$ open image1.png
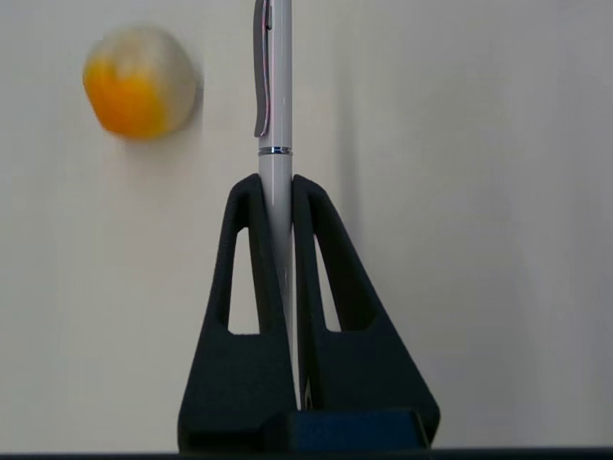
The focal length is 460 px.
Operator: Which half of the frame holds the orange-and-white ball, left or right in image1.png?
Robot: left
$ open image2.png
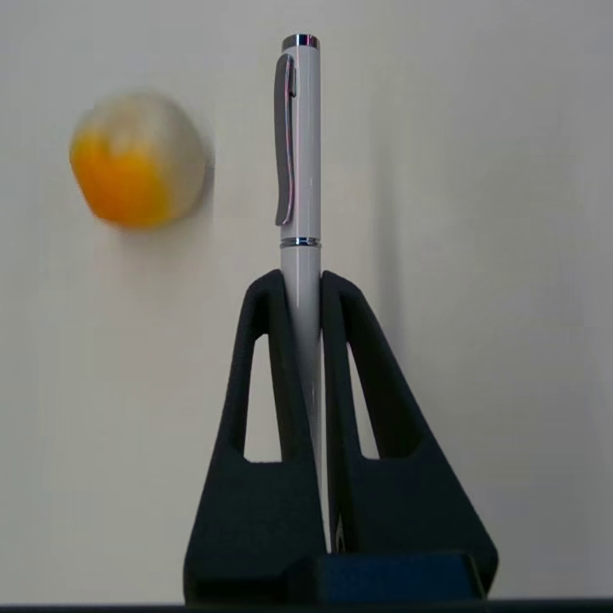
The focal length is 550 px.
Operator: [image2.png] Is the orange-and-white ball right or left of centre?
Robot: left
